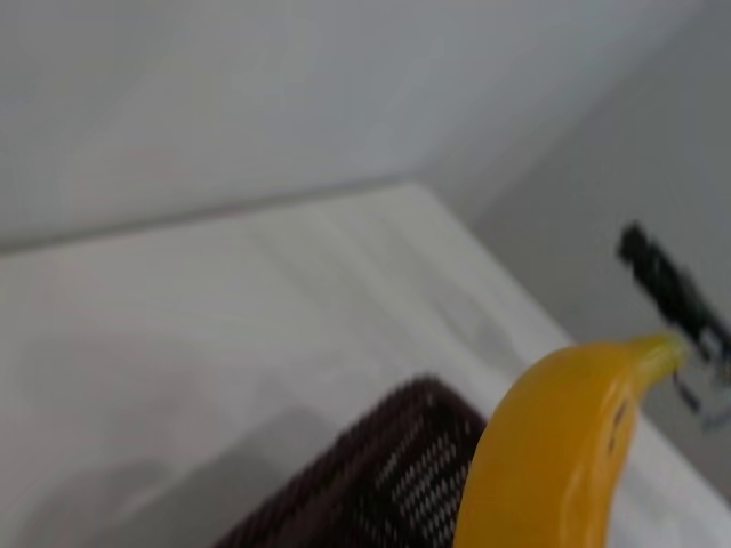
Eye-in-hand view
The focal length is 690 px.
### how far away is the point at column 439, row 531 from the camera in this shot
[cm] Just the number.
44.9

